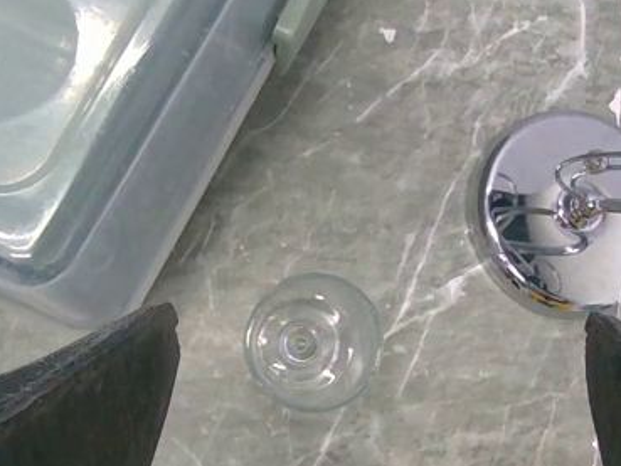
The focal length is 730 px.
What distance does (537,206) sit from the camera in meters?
0.48

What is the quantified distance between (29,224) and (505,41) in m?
0.37

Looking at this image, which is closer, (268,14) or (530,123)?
(268,14)

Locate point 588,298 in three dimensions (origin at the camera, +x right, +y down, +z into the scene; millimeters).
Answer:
(187, 44, 469)

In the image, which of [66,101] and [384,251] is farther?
[384,251]

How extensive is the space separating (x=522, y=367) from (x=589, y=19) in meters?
0.27

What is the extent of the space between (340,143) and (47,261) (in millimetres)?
250

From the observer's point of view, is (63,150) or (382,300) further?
(382,300)

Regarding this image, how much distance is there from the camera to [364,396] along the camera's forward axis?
466 millimetres

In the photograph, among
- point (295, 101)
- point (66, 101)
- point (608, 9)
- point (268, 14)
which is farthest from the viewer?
point (608, 9)

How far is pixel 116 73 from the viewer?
0.27 metres

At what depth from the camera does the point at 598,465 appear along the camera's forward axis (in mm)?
472

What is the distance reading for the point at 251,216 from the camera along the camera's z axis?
0.48m

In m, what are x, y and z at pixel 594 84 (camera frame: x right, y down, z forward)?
(0.212, -0.111, 0.520)

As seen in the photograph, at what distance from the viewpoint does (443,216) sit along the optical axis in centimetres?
49.2

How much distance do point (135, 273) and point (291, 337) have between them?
0.15 m

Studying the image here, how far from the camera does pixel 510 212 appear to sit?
1.571 ft

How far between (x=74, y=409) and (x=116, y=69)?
0.19 m

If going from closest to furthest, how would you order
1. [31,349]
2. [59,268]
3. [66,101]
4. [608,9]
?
[66,101] → [59,268] → [31,349] → [608,9]

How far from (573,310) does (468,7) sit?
23.1 cm

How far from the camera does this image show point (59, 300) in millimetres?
307

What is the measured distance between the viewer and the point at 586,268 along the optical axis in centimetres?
47.8

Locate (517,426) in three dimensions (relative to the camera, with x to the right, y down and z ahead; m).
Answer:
(0.139, 0.130, 0.472)
